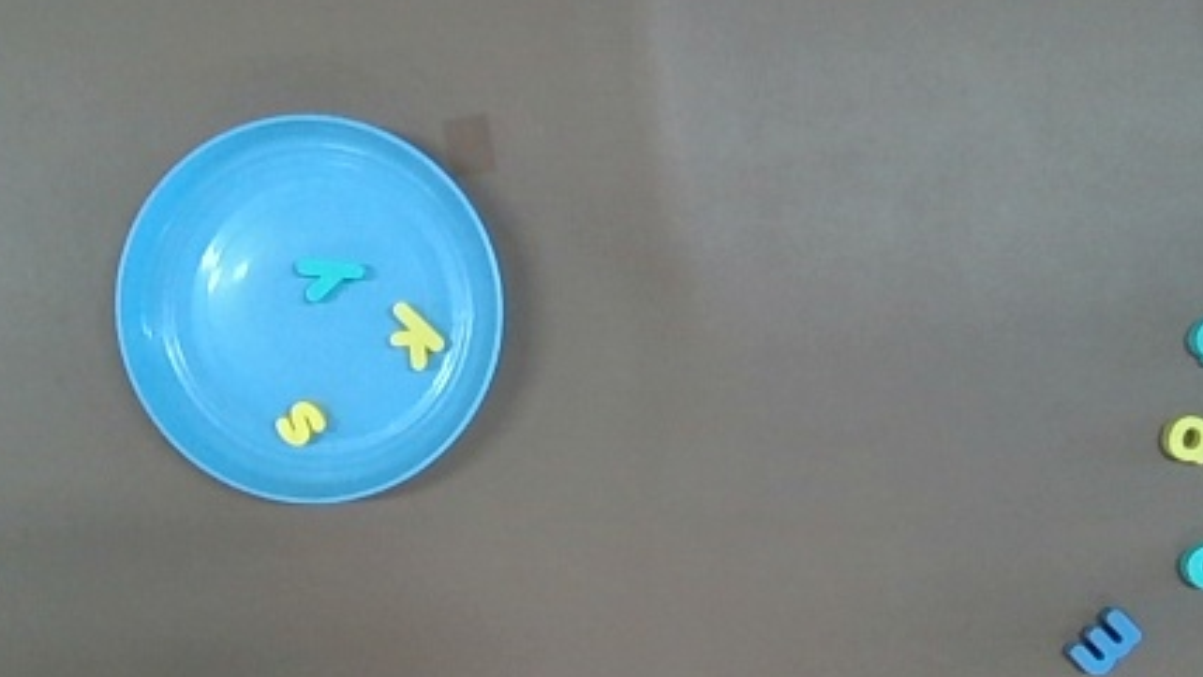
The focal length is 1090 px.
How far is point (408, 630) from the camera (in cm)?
60.0
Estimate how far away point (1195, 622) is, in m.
0.604
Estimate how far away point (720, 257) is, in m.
0.580
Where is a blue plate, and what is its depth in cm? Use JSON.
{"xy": [310, 279], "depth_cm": 57.2}
